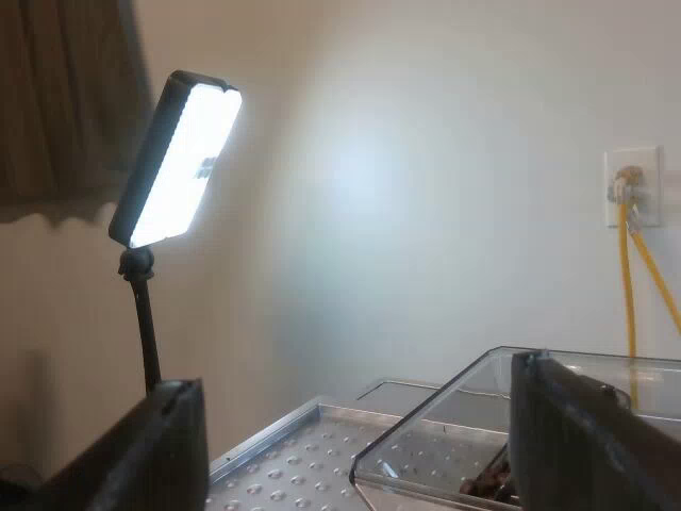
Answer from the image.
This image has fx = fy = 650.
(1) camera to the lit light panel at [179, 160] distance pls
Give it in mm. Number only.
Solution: 1029
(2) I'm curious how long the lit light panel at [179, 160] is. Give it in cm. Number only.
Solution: 29.4
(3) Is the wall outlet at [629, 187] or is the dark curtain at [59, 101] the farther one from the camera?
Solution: dark curtain
